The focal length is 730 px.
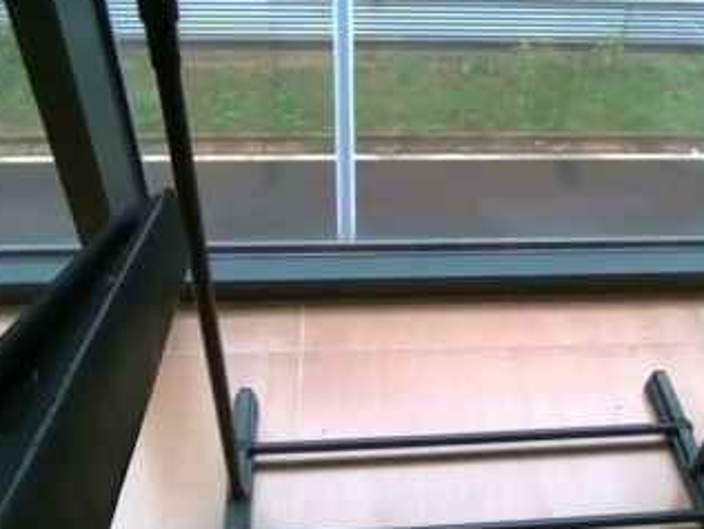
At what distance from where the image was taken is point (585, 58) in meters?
0.447

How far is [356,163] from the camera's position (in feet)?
1.647

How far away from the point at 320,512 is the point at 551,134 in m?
0.285

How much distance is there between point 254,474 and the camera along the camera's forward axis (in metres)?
0.417

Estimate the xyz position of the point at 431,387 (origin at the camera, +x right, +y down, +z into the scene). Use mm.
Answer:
(52, 78, 462)

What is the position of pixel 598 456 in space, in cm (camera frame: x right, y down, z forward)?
(14.5, 11.3, 41.8)

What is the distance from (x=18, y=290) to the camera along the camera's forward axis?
20.26 inches

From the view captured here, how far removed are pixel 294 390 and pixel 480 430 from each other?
0.119m

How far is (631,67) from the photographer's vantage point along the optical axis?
451 millimetres

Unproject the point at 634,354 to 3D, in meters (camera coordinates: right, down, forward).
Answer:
(0.190, 0.061, 0.476)

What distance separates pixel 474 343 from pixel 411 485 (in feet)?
0.381

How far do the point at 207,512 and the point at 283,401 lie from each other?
8.2 centimetres

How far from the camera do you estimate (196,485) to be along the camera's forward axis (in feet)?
1.361

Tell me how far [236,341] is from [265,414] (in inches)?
2.51

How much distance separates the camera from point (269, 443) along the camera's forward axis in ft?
1.381

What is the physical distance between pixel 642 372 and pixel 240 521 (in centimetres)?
26.9

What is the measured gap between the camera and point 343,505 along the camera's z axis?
1.316 ft

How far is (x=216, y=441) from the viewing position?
43.9 cm
